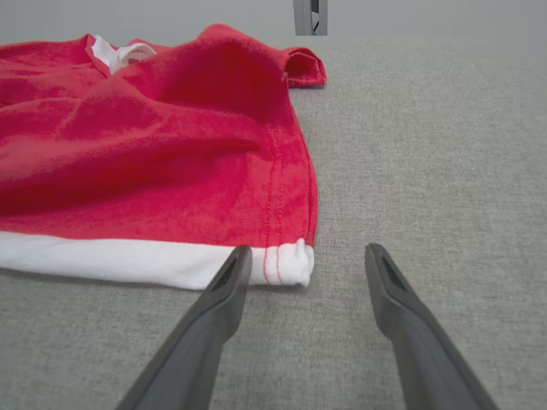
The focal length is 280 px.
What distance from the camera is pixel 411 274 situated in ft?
0.348

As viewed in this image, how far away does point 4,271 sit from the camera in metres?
0.136

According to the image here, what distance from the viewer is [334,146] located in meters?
0.161

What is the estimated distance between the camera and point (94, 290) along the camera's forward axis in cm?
12.1

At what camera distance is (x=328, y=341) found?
0.312 ft

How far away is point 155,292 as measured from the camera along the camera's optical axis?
11.7 cm

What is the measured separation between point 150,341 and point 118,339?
0.042 feet

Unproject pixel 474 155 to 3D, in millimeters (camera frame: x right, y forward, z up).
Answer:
(110, 145, 28)

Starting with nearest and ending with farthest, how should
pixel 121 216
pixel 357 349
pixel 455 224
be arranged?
1. pixel 357 349
2. pixel 455 224
3. pixel 121 216

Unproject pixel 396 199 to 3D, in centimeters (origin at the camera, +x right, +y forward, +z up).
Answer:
(5.9, 13.1, 0.3)

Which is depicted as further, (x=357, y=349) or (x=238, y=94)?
(x=238, y=94)

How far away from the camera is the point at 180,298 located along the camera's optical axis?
11.4 cm

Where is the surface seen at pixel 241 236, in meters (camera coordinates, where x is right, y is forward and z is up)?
(-0.014, 0.124, -0.014)

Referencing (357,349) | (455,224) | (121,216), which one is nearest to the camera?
(357,349)

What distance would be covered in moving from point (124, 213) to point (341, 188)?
10.6cm

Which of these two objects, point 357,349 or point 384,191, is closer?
point 357,349

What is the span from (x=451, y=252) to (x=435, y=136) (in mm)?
81

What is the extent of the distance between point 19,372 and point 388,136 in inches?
7.83

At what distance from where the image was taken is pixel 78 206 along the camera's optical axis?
0.490 feet

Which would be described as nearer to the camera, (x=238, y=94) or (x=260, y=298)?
(x=260, y=298)

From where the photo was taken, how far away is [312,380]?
3.48 inches

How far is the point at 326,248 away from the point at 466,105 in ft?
0.497
